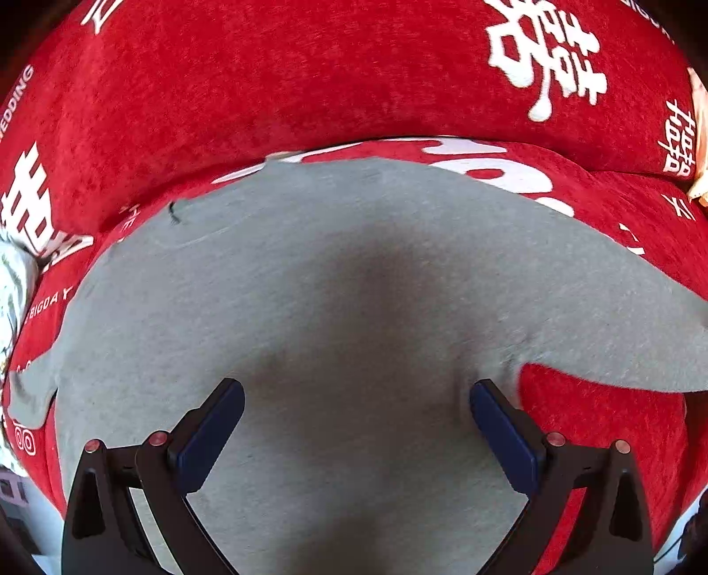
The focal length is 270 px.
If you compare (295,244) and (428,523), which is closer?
(428,523)

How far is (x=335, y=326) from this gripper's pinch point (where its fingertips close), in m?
0.029

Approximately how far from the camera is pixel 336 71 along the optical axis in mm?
169

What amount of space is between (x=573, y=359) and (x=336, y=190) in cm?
20.6

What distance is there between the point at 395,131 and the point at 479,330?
0.730ft

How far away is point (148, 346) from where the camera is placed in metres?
0.156

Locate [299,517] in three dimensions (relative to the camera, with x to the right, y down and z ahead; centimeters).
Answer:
(-2.8, 10.3, 9.8)

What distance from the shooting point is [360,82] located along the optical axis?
179 millimetres

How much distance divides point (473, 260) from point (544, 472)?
0.424 ft

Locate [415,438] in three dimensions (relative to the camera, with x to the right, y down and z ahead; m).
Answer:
(0.027, 0.063, 0.111)

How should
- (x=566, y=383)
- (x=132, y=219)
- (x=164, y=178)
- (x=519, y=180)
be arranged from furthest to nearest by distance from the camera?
1. (x=132, y=219)
2. (x=164, y=178)
3. (x=519, y=180)
4. (x=566, y=383)

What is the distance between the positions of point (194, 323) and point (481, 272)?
187 millimetres

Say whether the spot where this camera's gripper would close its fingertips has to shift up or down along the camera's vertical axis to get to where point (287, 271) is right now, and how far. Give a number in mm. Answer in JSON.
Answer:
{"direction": "up", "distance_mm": 54}

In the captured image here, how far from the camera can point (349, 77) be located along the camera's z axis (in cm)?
17.5

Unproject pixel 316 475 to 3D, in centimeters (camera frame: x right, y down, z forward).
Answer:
(-1.9, 8.1, 10.8)

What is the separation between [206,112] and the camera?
18.2 cm

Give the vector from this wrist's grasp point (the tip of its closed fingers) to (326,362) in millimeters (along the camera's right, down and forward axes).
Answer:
(-15, -4, 4)

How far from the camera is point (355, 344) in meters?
0.139

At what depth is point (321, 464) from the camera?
110 millimetres

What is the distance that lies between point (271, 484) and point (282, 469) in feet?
0.036

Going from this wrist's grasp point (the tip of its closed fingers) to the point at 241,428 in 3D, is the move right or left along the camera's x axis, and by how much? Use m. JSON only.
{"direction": "left", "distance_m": 0.060}

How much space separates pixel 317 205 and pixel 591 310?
21.3cm

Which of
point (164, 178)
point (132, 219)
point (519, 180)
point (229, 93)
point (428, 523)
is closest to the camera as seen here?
point (428, 523)

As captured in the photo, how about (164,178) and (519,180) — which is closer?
(519,180)

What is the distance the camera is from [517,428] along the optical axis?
71mm

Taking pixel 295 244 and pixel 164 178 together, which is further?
pixel 164 178

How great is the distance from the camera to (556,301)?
139 millimetres
